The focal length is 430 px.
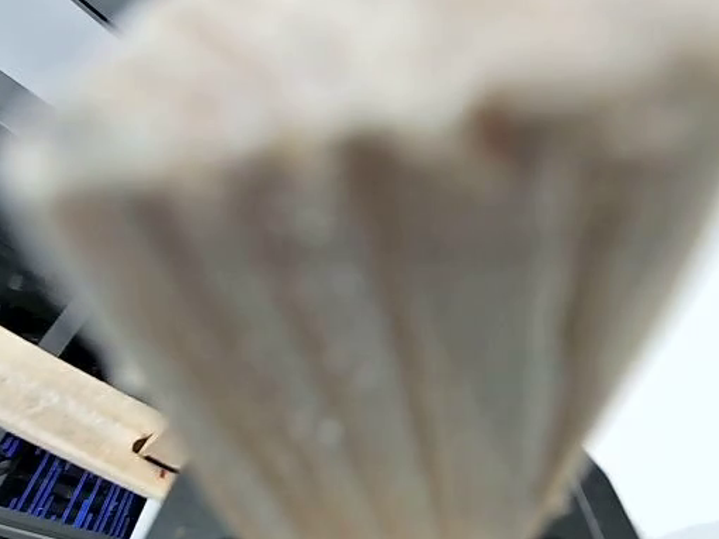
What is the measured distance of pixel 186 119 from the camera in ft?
0.143

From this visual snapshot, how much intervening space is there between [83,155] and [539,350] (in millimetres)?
48

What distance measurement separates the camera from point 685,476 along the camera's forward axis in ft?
0.494

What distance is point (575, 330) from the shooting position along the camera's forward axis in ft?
0.146

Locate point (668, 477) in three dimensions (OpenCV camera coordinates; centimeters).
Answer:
(12.3, 8.2, 15.4)

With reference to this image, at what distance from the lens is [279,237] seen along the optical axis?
0.042 m

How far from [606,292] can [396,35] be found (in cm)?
3.3

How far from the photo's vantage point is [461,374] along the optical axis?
1.78 inches

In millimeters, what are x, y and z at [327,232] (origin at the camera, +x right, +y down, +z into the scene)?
(-3, -3, 42)

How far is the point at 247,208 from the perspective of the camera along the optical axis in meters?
0.042

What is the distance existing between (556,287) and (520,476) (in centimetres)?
2.4

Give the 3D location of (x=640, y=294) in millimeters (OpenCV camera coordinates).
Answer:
(31, 3, 44)

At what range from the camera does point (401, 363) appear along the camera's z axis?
4.5cm

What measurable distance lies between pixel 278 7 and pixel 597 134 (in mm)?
34

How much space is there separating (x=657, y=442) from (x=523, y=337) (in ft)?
0.571

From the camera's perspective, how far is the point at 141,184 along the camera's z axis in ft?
0.137

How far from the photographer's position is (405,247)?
4.2 centimetres
